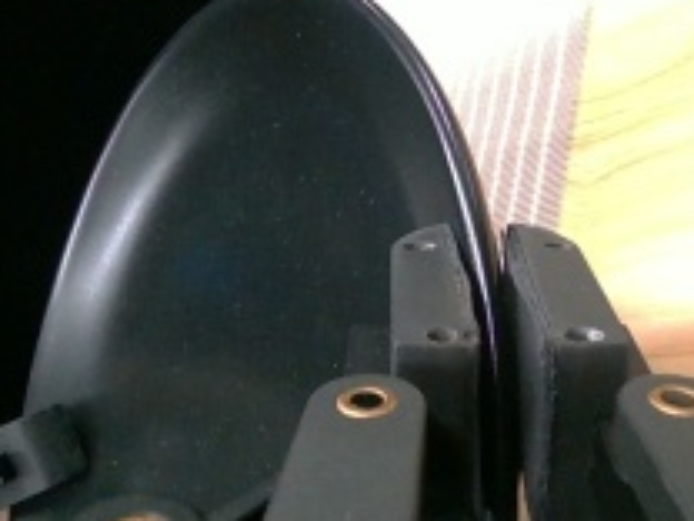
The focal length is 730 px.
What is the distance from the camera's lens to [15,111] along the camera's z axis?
1071mm

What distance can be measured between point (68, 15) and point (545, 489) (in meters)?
1.147

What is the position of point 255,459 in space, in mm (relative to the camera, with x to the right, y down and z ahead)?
(-22, 49, 183)

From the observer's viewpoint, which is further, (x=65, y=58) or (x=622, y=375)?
(x=65, y=58)

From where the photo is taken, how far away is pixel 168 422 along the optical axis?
0.698 ft

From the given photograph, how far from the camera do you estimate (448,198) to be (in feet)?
0.379

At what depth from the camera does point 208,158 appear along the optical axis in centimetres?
20.9

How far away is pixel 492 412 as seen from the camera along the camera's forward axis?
8.6cm

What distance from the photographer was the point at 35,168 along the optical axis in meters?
1.098

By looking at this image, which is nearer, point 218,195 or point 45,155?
point 218,195

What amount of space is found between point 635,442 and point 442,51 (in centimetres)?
32.0

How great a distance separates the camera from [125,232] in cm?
23.7

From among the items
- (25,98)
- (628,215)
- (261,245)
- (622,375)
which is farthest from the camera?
(25,98)

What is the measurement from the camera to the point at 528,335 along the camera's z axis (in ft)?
0.266

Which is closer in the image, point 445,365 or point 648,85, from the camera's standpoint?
point 445,365

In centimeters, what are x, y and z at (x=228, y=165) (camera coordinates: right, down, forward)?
(-3.2, -2.6, 20.1)

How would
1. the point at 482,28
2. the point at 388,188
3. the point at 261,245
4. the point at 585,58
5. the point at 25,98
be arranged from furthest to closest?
the point at 25,98, the point at 482,28, the point at 585,58, the point at 261,245, the point at 388,188

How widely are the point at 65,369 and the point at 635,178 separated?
192mm

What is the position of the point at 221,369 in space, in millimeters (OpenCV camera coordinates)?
(-33, 29, 198)

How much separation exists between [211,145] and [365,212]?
0.231ft

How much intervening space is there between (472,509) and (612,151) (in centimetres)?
17.8

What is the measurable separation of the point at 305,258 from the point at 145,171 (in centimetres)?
8.1

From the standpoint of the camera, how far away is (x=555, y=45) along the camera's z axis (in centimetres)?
27.8
